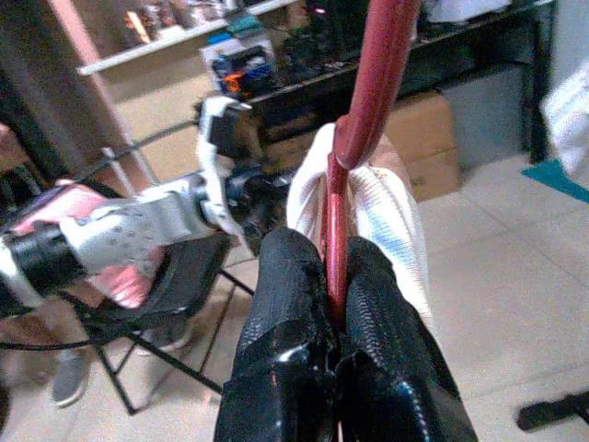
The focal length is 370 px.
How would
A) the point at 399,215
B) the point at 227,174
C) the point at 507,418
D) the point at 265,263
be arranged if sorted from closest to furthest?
the point at 265,263 < the point at 399,215 < the point at 227,174 < the point at 507,418

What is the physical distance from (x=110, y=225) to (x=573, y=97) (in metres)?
0.638

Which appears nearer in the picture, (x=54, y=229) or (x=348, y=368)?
(x=348, y=368)

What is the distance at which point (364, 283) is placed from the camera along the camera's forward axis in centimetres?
7.1

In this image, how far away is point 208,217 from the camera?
0.333 m

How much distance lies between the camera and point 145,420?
1145 millimetres

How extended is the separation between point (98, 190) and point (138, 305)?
0.343m

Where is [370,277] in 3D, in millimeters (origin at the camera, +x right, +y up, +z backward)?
(15, -12, -73)

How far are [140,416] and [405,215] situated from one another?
52.28 inches

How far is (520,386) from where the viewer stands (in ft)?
2.783

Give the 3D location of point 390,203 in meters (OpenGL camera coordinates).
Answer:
(0.032, 0.003, -0.124)

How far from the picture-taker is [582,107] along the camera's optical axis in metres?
0.519

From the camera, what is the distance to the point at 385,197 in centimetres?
12.4

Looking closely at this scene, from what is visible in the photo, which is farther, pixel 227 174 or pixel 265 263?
pixel 227 174

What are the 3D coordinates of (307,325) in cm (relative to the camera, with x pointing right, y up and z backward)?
(0.2, -1.8, -6.1)

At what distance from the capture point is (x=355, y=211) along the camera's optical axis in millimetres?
123

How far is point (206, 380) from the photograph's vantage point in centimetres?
101.3

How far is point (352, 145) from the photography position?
6.8 cm

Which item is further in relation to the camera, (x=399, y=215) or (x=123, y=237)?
(x=123, y=237)

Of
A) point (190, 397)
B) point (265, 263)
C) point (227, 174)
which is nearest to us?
point (265, 263)

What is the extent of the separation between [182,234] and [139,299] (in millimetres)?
770

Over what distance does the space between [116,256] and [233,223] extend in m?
0.109

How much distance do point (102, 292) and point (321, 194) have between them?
104.7 centimetres
